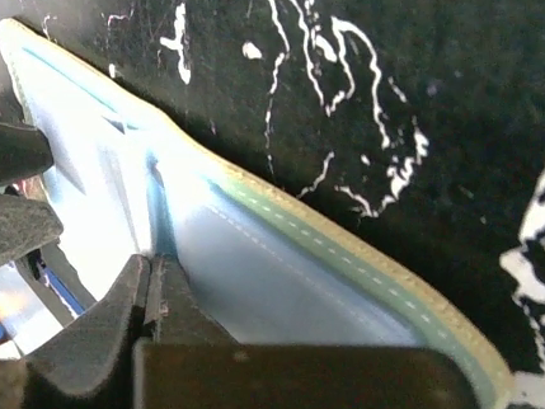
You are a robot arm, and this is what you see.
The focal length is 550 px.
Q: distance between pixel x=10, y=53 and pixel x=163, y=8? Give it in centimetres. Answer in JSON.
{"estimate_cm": 8.8}
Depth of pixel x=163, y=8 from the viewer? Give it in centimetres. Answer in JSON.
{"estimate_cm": 10.1}
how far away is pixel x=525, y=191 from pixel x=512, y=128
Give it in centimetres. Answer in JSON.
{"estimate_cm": 0.8}
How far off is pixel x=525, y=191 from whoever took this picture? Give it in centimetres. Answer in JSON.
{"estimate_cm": 7.1}
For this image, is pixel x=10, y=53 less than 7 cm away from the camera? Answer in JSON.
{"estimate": false}
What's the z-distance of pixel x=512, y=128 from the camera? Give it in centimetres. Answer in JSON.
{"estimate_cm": 6.8}
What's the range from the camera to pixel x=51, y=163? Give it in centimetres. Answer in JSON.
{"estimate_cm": 17.3}
